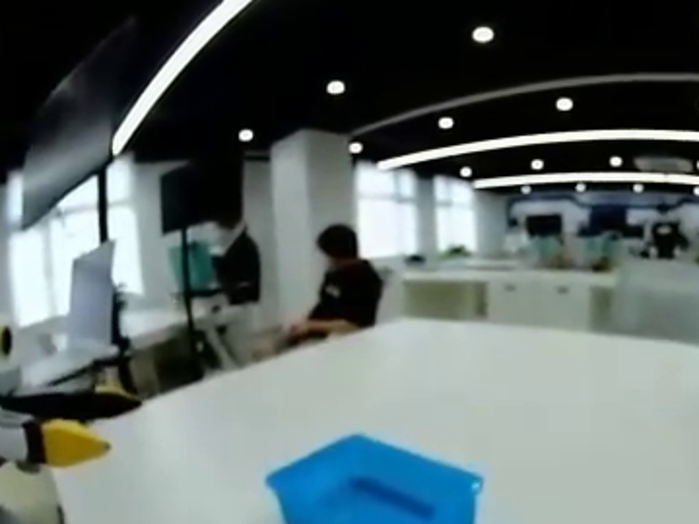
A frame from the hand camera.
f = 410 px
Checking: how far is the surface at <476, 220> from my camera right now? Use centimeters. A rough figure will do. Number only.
585
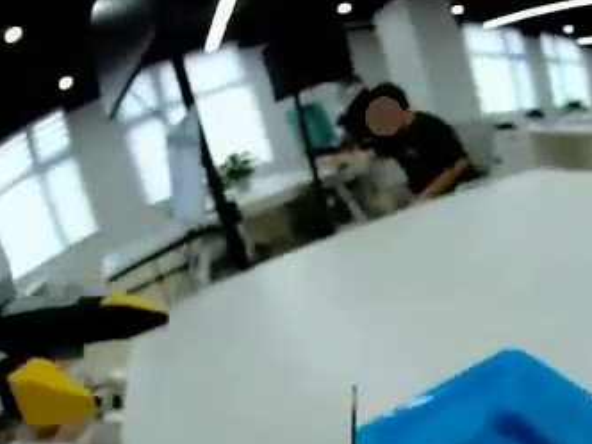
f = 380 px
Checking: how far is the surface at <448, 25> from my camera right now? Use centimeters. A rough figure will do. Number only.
342
